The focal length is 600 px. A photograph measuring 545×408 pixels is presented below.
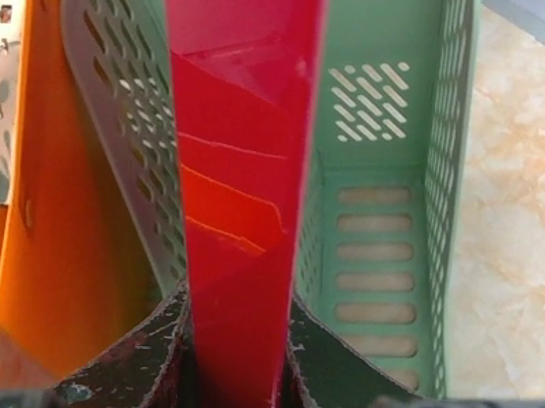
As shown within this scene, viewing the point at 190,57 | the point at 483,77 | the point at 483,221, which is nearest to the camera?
the point at 190,57

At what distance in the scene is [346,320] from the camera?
43.6 centimetres

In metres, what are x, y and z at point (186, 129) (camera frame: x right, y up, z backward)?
(-0.010, 0.008, -0.066)

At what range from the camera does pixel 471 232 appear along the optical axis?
45.3 centimetres

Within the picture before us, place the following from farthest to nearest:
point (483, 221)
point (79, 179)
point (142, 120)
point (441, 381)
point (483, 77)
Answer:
point (483, 77) > point (483, 221) > point (441, 381) > point (142, 120) > point (79, 179)

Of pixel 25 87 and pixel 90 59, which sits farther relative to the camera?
pixel 90 59

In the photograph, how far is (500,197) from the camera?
1.516 ft

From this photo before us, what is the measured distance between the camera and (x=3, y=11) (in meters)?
0.180

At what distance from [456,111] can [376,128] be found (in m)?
0.148

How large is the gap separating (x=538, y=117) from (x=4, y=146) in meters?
0.439

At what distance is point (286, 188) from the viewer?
71 mm

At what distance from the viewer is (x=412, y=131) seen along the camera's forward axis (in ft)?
1.385

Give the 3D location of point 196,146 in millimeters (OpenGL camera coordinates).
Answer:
(-9, 7, -68)

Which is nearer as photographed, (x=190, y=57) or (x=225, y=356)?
(x=190, y=57)

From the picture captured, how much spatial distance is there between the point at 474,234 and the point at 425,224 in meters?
0.037

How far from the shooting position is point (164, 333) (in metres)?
0.097

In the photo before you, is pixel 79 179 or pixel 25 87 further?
pixel 79 179

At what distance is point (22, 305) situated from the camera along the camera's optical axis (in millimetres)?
158

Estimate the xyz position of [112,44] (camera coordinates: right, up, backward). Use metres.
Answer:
(-0.072, 0.072, -0.264)

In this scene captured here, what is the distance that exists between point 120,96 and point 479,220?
302 mm

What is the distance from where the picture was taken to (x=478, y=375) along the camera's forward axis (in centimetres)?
40.7

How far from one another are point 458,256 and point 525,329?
6.7 centimetres

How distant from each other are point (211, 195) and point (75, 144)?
15.8 centimetres
